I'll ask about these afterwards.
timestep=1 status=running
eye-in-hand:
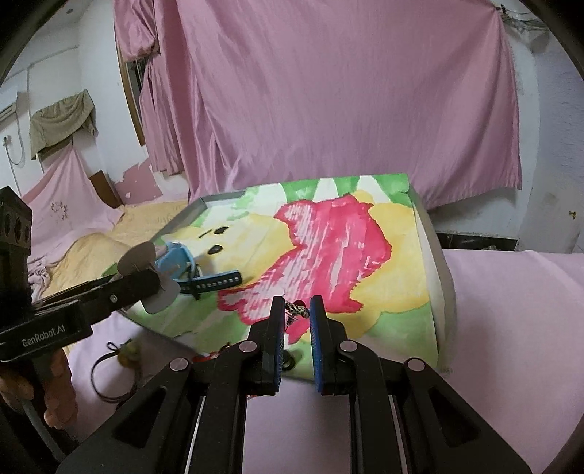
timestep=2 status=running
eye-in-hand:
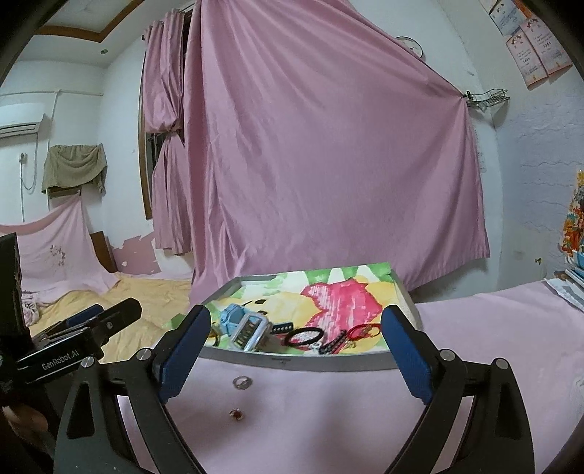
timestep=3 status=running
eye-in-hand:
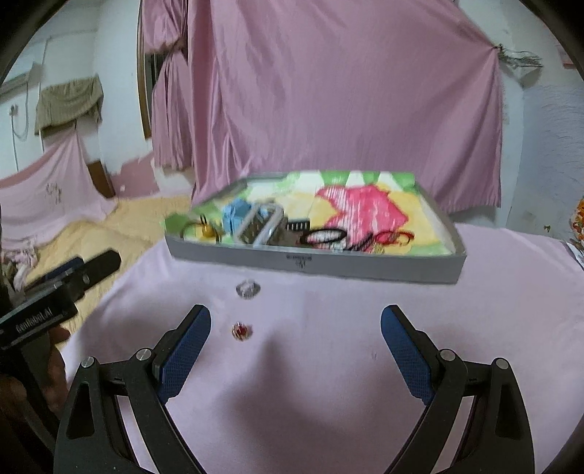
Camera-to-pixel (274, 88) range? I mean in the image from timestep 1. 741 mm
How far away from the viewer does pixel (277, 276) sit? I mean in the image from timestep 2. 490 mm
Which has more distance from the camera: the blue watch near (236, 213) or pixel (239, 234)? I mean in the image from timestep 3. the blue watch near (236, 213)
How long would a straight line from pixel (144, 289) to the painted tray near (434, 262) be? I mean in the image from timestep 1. 223 mm
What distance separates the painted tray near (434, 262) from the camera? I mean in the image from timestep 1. 161 mm
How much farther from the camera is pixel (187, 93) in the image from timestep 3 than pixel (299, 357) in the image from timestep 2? 871 mm
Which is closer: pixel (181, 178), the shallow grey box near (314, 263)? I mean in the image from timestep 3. the shallow grey box near (314, 263)
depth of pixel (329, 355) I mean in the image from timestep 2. 219 mm
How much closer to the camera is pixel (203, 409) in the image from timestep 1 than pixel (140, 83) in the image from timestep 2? 1287 mm
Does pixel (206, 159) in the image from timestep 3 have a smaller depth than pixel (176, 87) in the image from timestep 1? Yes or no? no
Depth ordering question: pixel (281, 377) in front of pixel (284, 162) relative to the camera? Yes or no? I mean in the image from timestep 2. yes
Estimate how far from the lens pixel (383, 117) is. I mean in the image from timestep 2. 900 mm
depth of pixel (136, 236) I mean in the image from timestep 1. 1252 mm
